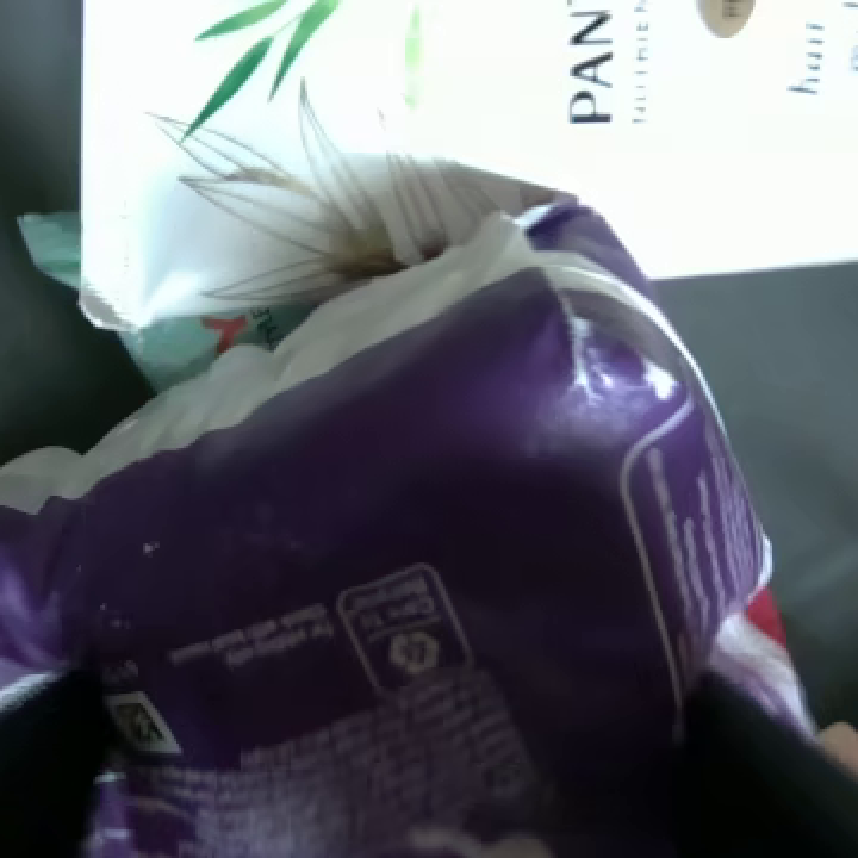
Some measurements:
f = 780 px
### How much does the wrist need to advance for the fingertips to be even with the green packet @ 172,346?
4.1 cm

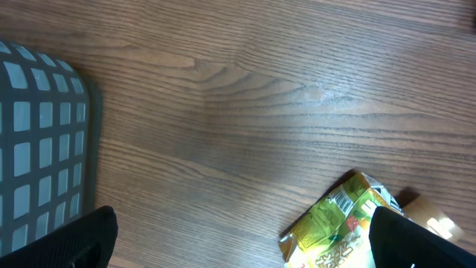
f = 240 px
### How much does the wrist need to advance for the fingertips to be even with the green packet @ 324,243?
11.0 cm

